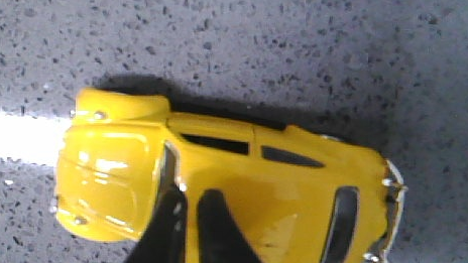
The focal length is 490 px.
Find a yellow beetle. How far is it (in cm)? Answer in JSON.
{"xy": [316, 201], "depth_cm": 13.4}
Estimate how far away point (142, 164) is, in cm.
14.0
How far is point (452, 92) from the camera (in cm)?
16.3
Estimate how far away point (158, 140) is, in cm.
13.8
